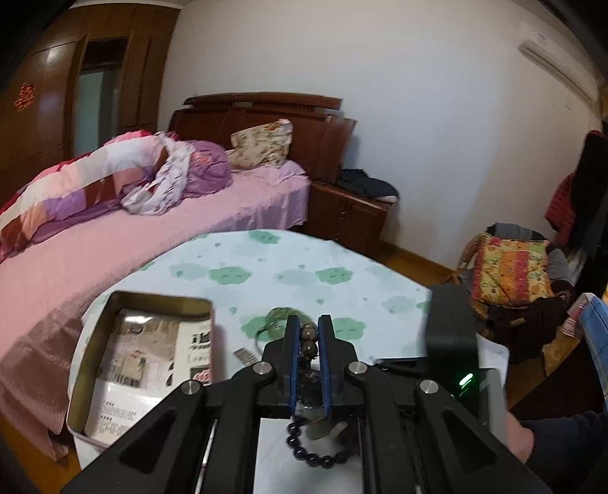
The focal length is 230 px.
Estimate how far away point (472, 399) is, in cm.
7.2
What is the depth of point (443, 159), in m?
1.312
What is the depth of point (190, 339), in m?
0.257
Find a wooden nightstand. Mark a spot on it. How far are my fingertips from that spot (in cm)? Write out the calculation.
Where the fingertips would meet: at (306, 323), depth ≈ 13.1 cm
Wooden nightstand: at (342, 217), depth ≈ 144.4 cm
Ahead = object depth - fingertip depth = 144.4 - 13.1 = 131.3 cm
Right of the fingertips ≈ 22.9 cm
Down from the fingertips ≈ -31.7 cm
Total distance = √(ahead² + right² + down²) = √(131.3² + 22.9² + (-31.7)²) = 137.0 cm
